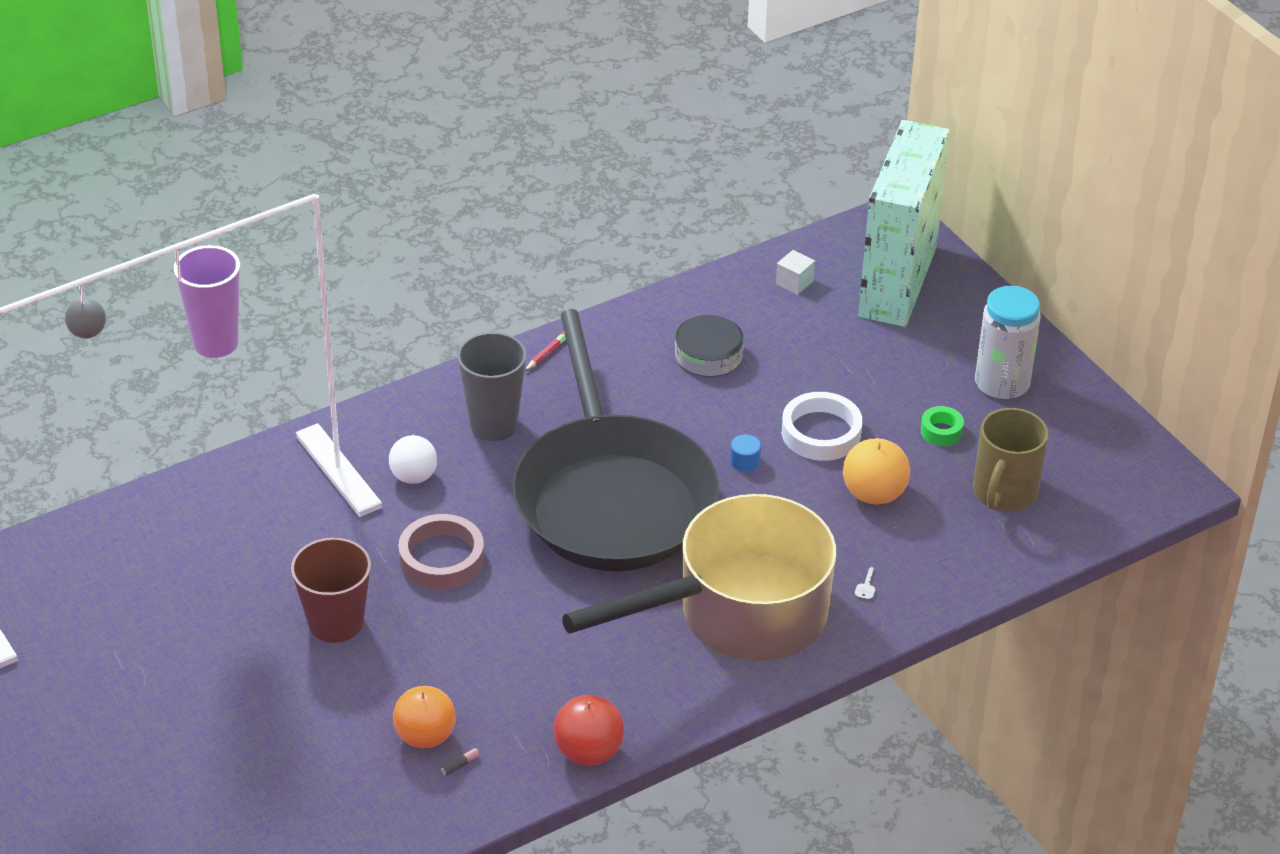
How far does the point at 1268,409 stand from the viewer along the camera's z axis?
308.5cm

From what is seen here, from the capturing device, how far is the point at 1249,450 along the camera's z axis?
123.82 inches

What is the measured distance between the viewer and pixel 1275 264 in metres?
2.980

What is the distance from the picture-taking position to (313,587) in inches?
118.66

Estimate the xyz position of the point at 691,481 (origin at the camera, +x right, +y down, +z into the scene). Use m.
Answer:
(0.061, 0.064, 3.180)

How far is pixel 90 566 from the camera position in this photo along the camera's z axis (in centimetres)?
308.1

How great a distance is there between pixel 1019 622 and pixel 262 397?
149.1 centimetres

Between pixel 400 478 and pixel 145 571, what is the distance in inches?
12.39

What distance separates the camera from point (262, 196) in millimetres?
5023

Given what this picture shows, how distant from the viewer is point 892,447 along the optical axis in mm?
3146

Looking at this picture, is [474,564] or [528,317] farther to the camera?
[528,317]

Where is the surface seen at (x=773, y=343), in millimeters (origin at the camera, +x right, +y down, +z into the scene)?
(168, -105, 3383)

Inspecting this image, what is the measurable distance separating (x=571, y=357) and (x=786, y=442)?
28.1cm

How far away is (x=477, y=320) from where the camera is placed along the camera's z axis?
4.775 m

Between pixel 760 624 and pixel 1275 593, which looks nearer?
pixel 760 624

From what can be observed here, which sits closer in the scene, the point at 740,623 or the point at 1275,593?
the point at 740,623

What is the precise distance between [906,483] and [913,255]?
1.089 ft
